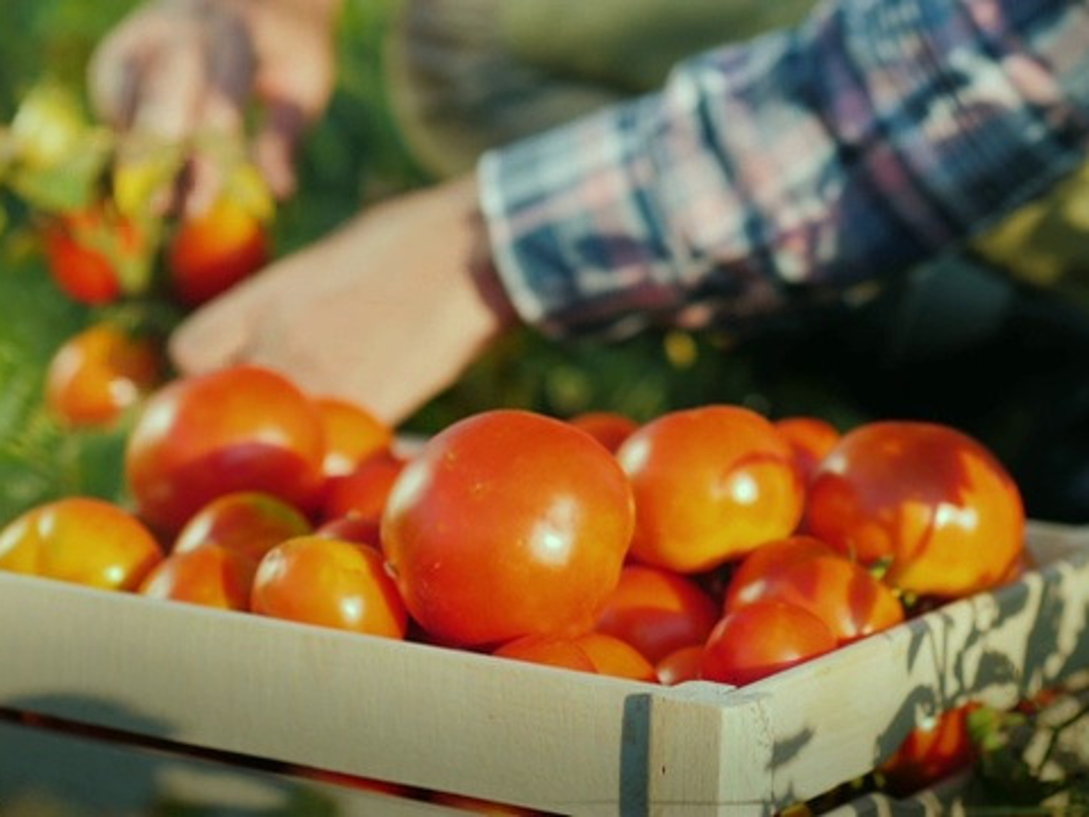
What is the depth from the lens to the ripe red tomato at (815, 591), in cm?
124.7
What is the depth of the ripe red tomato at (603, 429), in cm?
139.6
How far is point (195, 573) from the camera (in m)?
1.270
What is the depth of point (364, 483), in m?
1.368
